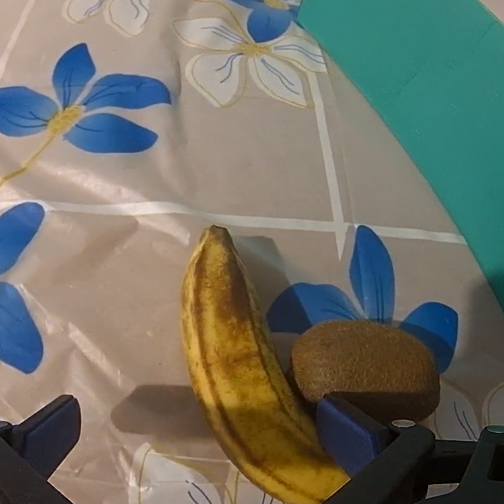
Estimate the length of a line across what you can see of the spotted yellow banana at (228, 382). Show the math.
Actual size: about 3.2 cm
Opposite edges: (198, 398), (277, 359)
Apparent size = sqrt((277 - 198)^2 + (398 - 359)^2) = 88 px
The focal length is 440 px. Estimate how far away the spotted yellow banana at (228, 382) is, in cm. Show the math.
Depth = focal length * actual size / apparent size = 440 * 3.2 / 88 = 16.0 cm
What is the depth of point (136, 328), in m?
0.188
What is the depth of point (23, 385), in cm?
17.6
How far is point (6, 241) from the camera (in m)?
0.195
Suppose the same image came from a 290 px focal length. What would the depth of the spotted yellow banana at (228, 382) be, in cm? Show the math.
Depth = focal length * actual size / apparent size = 290 * 3.2 / 88 = 10.5 cm
